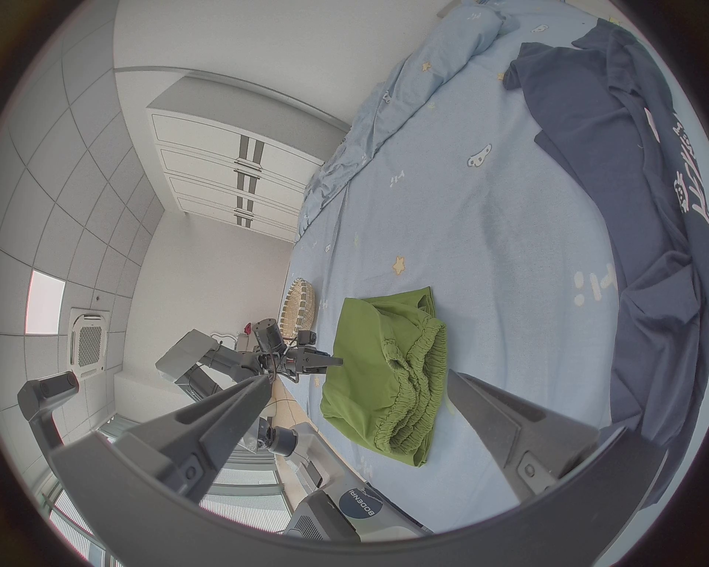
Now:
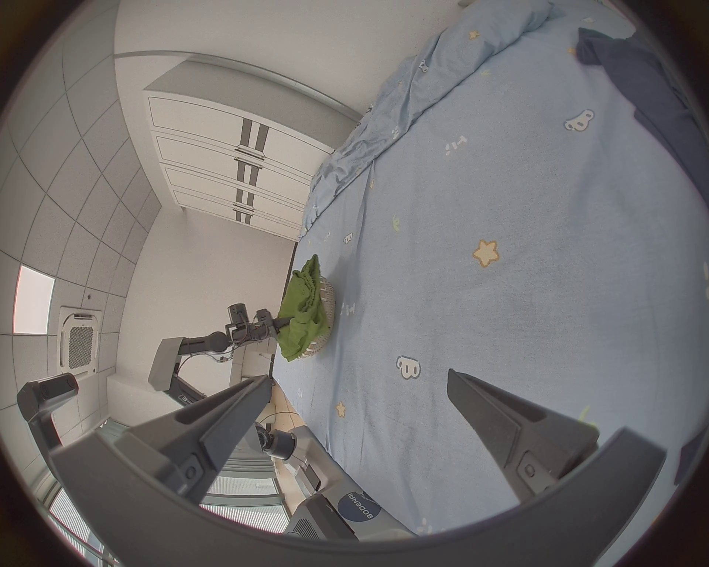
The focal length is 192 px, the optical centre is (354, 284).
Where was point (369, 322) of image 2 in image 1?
[335, 314]
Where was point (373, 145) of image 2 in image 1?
[349, 168]
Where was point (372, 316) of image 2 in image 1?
[337, 309]
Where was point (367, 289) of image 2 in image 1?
[336, 289]
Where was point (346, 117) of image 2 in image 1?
[338, 130]
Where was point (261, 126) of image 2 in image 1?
[258, 142]
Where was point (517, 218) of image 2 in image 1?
[418, 242]
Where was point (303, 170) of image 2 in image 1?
[297, 180]
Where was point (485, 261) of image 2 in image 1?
[398, 271]
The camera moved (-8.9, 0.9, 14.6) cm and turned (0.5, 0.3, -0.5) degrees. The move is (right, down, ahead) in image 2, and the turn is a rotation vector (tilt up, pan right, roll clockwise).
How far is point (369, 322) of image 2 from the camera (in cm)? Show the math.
Match in image 1: (335, 314)
Lens distortion: small
With the camera's turn undone = (335, 314) rotated by (-0.5, -0.3, 0.5) degrees = (334, 316)
Disparity in x = 334 - 369 = -35 px
Pixels from centre = 334 - 354 = -20 px
Depth = (focal length * move right - pixels from centre * move ahead) / disparity = (192 * (-8.9) - (-20) * 14.6) / (-35) = (-1708.8 - (-292)) / (-35) = -1416.8 / (-35) = 40.5 cm
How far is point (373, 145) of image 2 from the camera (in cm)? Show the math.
Match in image 1: (349, 168)
Lens distortion: too large to triangulate
Estimated depth ~ 56.9 cm
